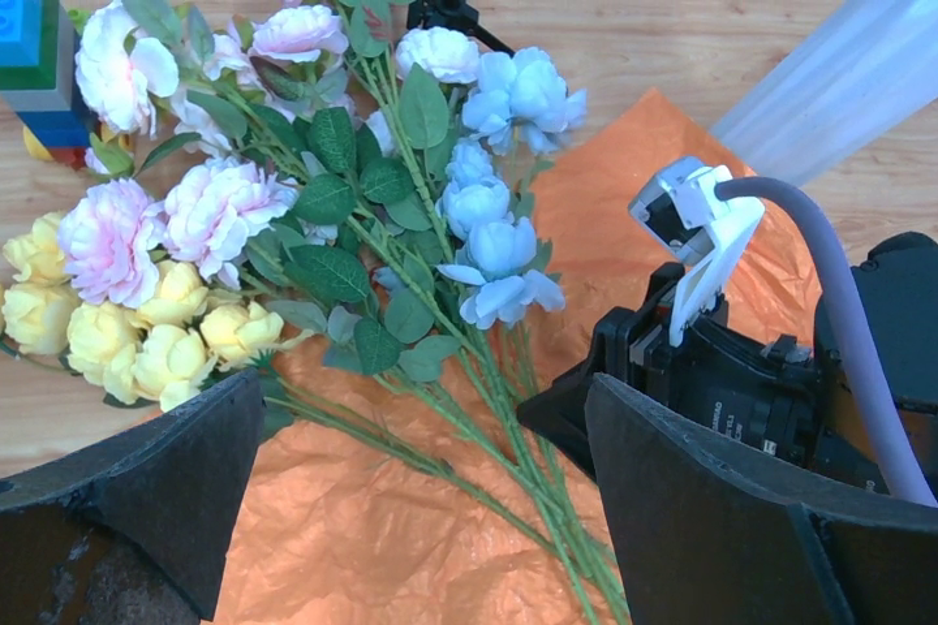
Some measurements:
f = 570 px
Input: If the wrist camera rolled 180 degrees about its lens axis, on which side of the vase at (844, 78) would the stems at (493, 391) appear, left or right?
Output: right
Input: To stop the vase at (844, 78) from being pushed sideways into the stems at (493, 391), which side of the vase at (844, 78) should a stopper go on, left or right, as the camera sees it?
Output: left
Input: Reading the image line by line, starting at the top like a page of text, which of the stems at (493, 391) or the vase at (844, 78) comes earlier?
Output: the vase
